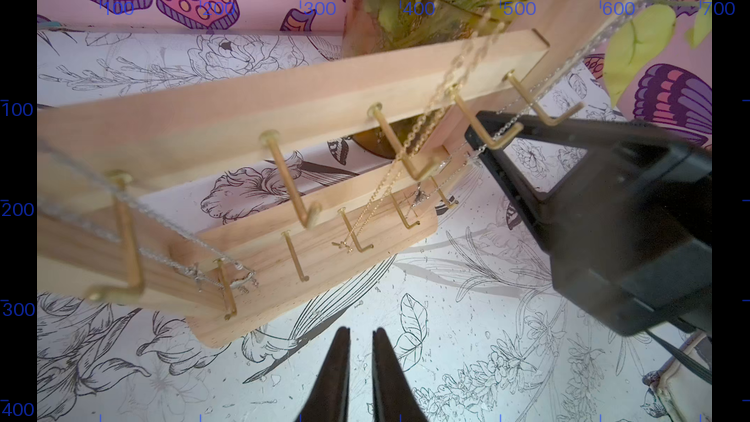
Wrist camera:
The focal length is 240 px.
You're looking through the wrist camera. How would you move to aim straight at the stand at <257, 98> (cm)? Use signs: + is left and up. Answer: 3.1, 8.3
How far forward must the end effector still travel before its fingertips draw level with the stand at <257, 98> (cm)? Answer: 1.2
